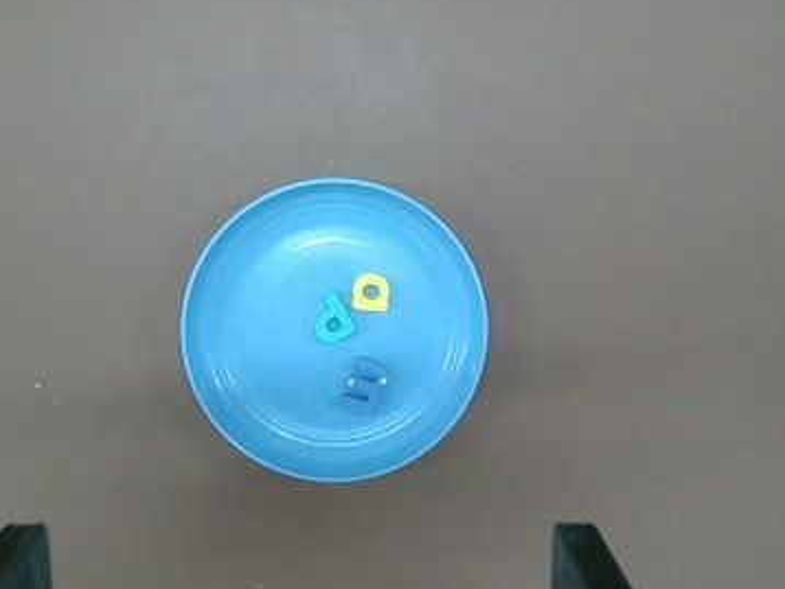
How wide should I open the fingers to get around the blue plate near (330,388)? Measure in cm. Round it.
About 20 centimeters.
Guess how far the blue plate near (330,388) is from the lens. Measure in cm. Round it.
Approximately 57 centimeters.
